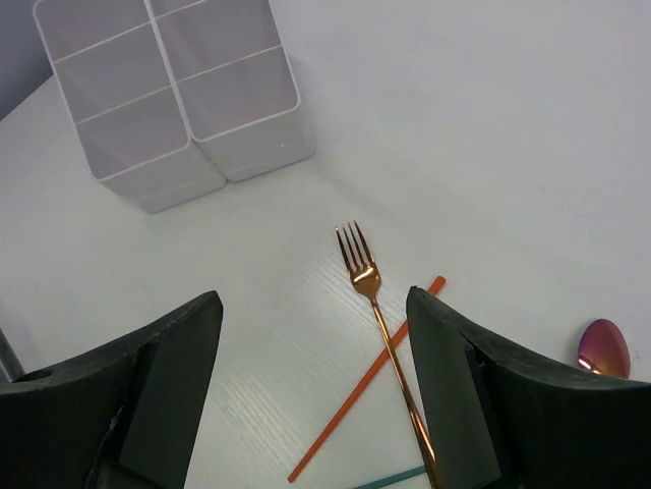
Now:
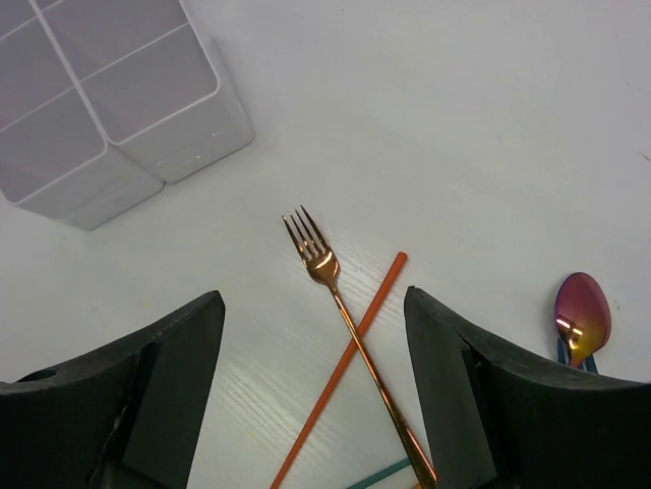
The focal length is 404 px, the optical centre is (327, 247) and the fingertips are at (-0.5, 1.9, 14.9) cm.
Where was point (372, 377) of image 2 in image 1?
[399, 386]
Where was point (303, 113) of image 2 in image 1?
[363, 138]
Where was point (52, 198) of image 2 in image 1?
[131, 180]
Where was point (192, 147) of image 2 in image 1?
[261, 153]
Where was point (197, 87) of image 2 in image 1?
[278, 100]
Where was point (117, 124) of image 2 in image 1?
[202, 124]
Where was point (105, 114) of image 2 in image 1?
[192, 113]
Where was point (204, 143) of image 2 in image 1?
[272, 151]
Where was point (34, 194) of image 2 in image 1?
[116, 174]
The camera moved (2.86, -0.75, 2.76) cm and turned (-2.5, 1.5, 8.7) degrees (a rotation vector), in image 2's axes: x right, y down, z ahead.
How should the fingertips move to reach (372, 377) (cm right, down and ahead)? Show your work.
In image 1: (399, 386)
Lens distortion: small
With the camera's turn undone = (399, 386) rotated by (2.5, -1.5, -8.7) degrees = (406, 355)
Parallax in x = 406 − 372 = 34 px
Pixels from centre = 406 − 327 = 79 px
Depth = (focal length × move right − pixels from centre × move ahead) ÷ parallax = (404 × 2.86 − 79 × 2.76) ÷ 34 = (1155.44 − 218.04) ÷ 34 = 937.4 ÷ 34 = 27.6 cm
Right of the camera = (x − centre x) × depth ÷ focal length = (372 − 327) × 27.6 ÷ 404 = 3.1 cm
Down from the camera = (y − centre y) × depth ÷ focal length = (377 − 247) × 27.6 ÷ 404 = 8.9 cm
From the fingertips = (right, down, depth) − fingertips = (3.1, 8.9, 27.6) − (-0.5, 1.9, 14.9) = (3.6, 7.0, 12.7) cm
Would the fingertips close on that exact spot? no
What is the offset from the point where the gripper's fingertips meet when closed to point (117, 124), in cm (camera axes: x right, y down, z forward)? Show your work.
In image 1: (202, 124)
Lens distortion: small
With the camera's turn undone = (202, 124) rotated by (2.5, -1.5, -8.7) degrees = (170, 125)
Parallax in x = 170 − 117 = 53 px
Pixels from centre = 170 − 327 = -157 px
Depth = (focal length × move right − pixels from centre × move ahead) ÷ parallax = (404 × 2.86 − (-157) × 2.76) ÷ 53 = (1155.44 − (-433.32)) ÷ 53 = 1588.76 ÷ 53 = 30.0 cm
Right of the camera ≈ -15.8 cm
Down from the camera ≈ -9.2 cm
From the fingertips = (right, down, depth) − fingertips = (-15.8, -9.2, 30.0) − (-0.5, 1.9, 14.9) = (-15.3, -11.1, 15.1) cm
Would the fingertips close on that exact spot? no
